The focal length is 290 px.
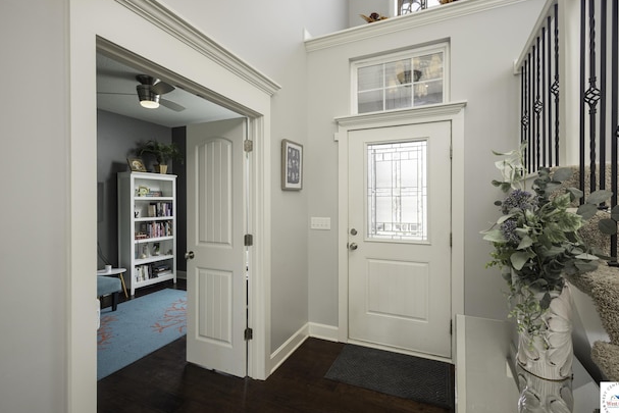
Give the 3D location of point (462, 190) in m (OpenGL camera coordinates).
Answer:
(1.28, 0.14, -2.42)

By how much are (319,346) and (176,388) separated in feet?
4.02

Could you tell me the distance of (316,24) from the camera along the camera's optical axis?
3113mm

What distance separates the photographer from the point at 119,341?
2.93 metres

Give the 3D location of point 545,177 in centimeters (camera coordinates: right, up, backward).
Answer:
(71, 9, -86)

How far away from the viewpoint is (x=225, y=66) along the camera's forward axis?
6.02 feet

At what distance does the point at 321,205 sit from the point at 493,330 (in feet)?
5.81

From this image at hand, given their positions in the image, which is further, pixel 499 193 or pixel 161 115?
pixel 161 115

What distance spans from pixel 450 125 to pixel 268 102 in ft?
5.02

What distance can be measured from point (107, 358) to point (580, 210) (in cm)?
336

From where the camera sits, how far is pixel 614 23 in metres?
0.87

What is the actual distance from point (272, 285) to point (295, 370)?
71 centimetres

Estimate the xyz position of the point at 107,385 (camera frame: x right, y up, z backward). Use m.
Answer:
(-1.50, -1.34, -2.23)

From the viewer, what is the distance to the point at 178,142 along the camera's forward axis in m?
5.31

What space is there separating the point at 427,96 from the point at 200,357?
301 centimetres

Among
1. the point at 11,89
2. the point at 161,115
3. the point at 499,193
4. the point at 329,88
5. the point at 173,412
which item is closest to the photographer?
the point at 11,89

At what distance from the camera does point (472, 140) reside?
2401 mm

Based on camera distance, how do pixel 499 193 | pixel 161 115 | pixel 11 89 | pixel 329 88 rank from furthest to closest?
pixel 161 115, pixel 329 88, pixel 499 193, pixel 11 89

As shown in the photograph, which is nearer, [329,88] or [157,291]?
[329,88]

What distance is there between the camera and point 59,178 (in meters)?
1.05

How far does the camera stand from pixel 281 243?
2.55 meters

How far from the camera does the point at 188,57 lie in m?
1.56

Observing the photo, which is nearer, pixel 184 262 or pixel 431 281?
pixel 431 281
